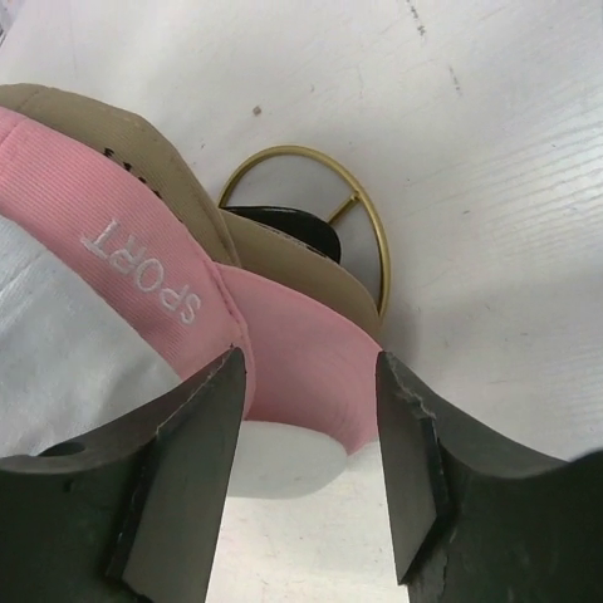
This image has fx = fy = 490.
**Question:** Is the tan cap @ (233, 239) sitting left or right of the fingertips?
Options: left | right
**Answer:** left

**Question:** If we only count the gripper's forward direction, how far is the tan cap @ (233, 239) from the fingertips?
Options: 8.7 cm | 15.6 cm | 4.9 cm | 27.9 cm
**Answer:** 4.9 cm

